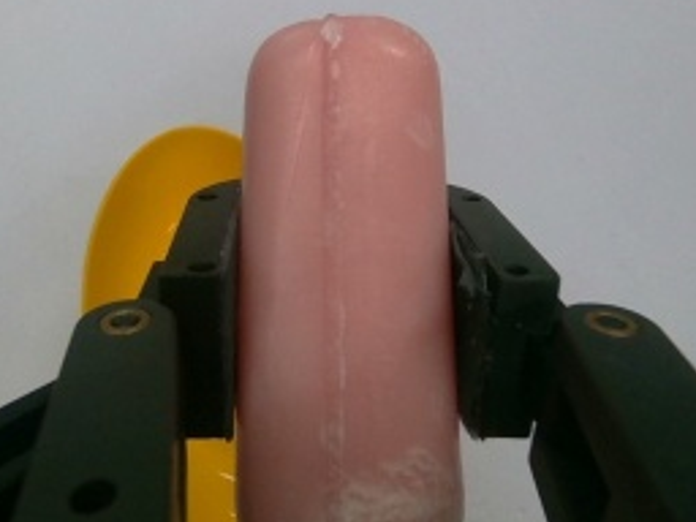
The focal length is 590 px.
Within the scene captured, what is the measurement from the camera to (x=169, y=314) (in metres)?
0.075

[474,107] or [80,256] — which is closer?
[80,256]

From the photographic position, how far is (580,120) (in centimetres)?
24.7

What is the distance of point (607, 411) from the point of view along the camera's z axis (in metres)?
0.063

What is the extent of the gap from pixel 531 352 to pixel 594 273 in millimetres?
159

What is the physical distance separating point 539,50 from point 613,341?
216 mm

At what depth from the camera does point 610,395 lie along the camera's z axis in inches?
2.54

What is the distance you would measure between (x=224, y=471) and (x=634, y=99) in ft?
0.709

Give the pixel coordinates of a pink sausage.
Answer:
(343,286)

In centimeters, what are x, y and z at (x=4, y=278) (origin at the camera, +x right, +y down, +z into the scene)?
(-13.0, 0.7, 21.2)

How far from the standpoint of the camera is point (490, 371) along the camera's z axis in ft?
0.263

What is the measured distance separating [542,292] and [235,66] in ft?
0.672

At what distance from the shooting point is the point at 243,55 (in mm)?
250

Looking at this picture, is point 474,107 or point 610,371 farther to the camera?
point 474,107

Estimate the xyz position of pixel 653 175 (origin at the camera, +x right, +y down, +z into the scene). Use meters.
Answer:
(0.119, -0.034, 0.240)

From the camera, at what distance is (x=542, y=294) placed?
7.7 cm

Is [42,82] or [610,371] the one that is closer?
[610,371]

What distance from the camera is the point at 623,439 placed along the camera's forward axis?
0.195ft
